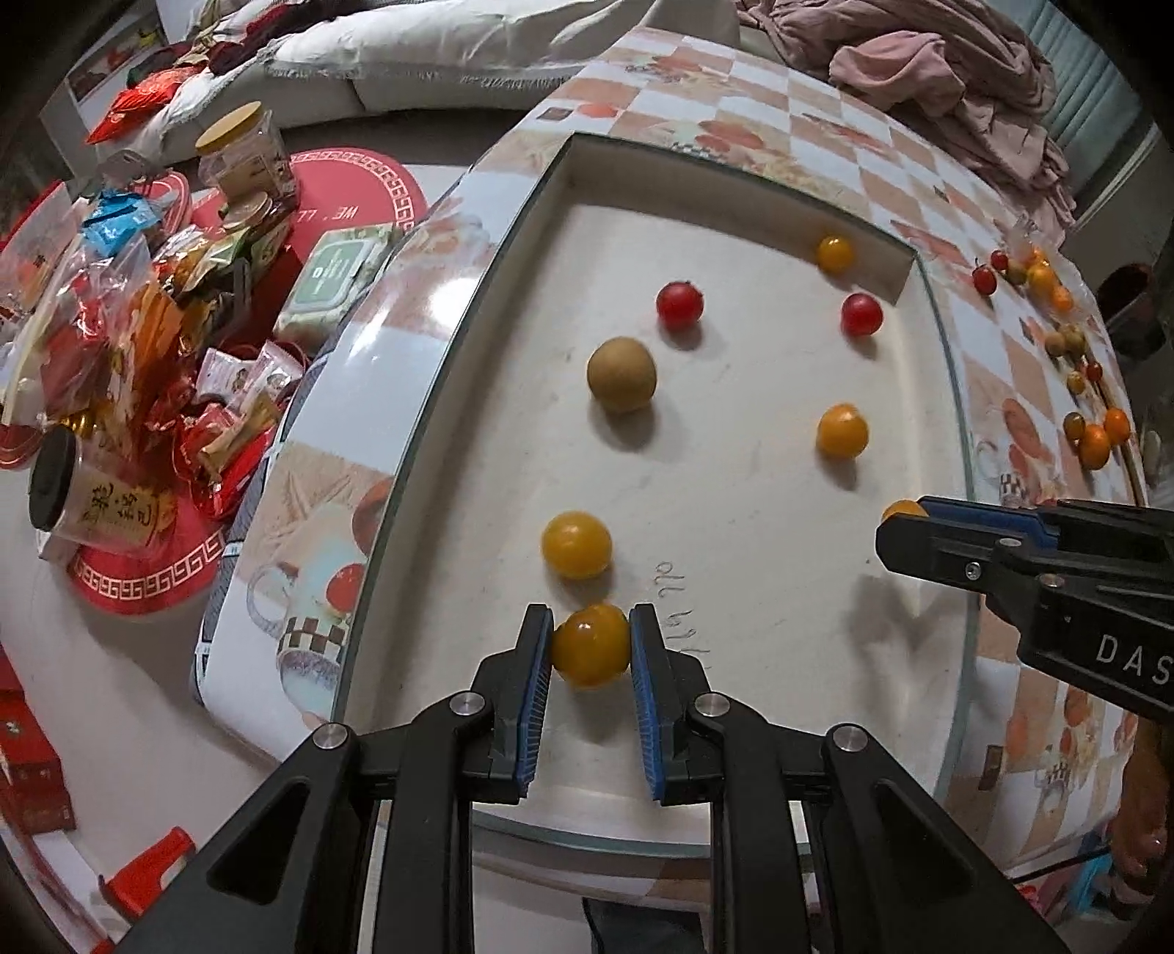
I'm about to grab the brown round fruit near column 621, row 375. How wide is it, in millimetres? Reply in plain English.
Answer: The width across the brown round fruit near column 621, row 375 works out to 24 millimetres.
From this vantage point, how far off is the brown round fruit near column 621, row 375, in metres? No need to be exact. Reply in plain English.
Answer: The camera is separated from the brown round fruit near column 621, row 375 by 0.15 metres.
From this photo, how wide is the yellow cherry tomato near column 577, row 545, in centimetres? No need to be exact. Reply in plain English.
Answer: Side to side, the width of the yellow cherry tomato near column 577, row 545 is about 2 centimetres.
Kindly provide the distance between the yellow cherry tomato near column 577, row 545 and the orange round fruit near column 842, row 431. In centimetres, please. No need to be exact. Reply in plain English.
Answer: The segment joining the yellow cherry tomato near column 577, row 545 and the orange round fruit near column 842, row 431 has a length of 11 centimetres.
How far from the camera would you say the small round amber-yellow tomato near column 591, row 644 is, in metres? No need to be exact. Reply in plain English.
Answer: The depth of the small round amber-yellow tomato near column 591, row 644 is 0.11 metres.
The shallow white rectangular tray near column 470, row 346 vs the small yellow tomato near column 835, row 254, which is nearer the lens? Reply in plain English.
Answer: Of the two, the shallow white rectangular tray near column 470, row 346 and the small yellow tomato near column 835, row 254, the one nearest the camera is the shallow white rectangular tray.
